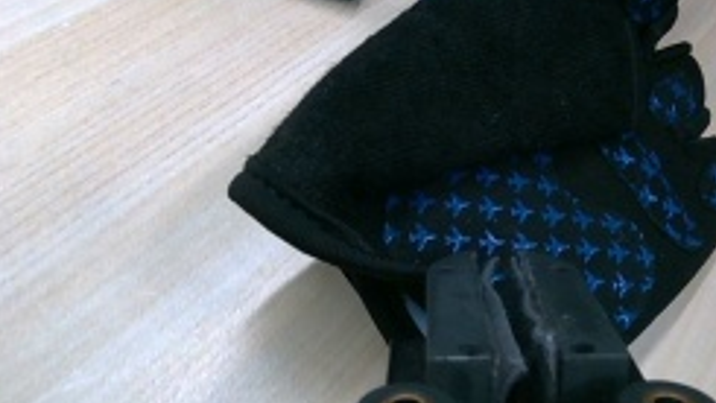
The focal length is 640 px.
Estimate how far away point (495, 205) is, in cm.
11.0
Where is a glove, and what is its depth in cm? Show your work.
Location: (492, 135)
Endpoints: (397, 22), (672, 296)
Apparent span = √((672 - 397)² + (296 - 22)²) = 388 px
Actual span ≈ 7.1 cm
Depth = focal length · actual span / apparent span = 640 · 7.1 / 388 = 11.7 cm
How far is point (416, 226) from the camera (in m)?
0.104
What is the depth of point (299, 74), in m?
0.159
